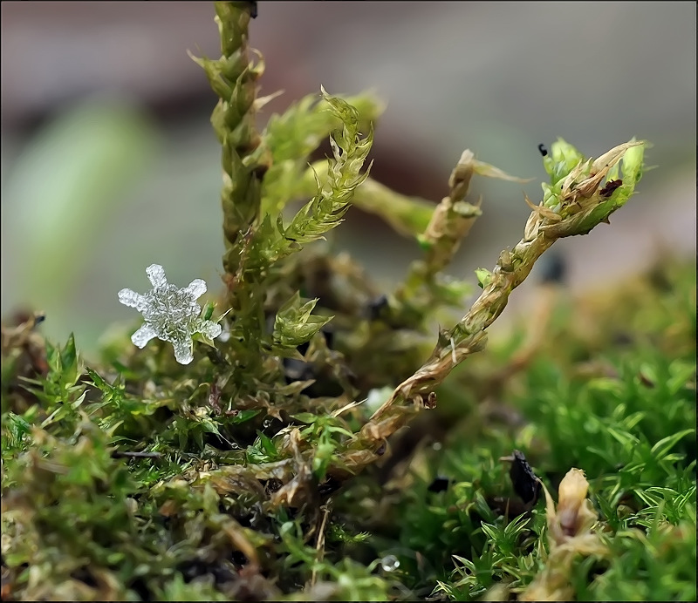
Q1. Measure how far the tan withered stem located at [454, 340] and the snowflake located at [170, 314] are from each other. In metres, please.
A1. 0.008 m

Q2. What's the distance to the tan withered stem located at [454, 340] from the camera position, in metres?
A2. 0.029 m

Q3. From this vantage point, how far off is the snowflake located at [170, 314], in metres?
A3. 0.029 m

